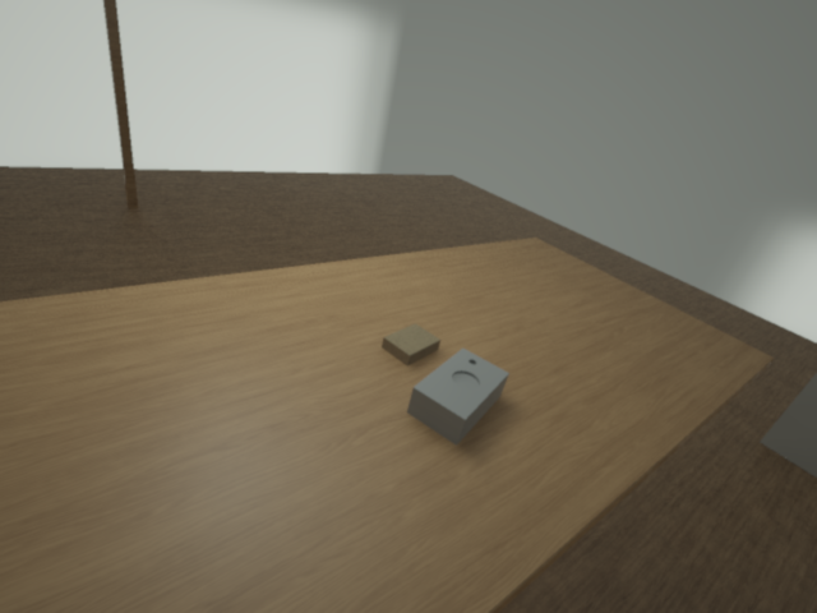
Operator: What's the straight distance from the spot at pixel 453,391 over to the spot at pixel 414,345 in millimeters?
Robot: 154
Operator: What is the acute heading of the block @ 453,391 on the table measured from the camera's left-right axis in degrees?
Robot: 54
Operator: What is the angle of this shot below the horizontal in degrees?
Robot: 29
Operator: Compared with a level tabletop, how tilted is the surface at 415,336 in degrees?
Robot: 0
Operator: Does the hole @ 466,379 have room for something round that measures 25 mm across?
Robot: yes
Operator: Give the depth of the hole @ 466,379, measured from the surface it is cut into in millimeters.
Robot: 6
